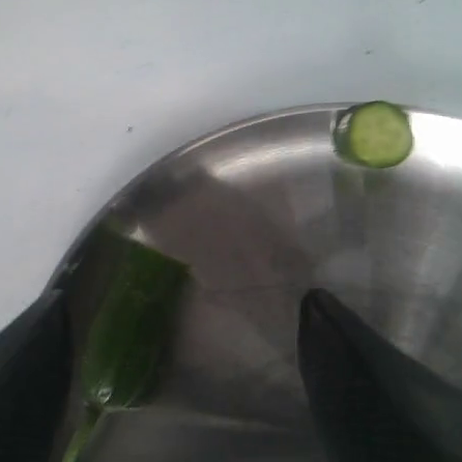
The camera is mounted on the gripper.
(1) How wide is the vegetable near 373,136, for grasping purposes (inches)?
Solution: It's about 1.3 inches across.
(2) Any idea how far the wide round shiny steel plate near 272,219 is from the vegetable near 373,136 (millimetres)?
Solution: Estimated: 53 millimetres.
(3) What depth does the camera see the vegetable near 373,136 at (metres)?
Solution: 0.204 metres.
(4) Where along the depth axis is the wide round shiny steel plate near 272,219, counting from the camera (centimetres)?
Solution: Depth: 21.7 centimetres.
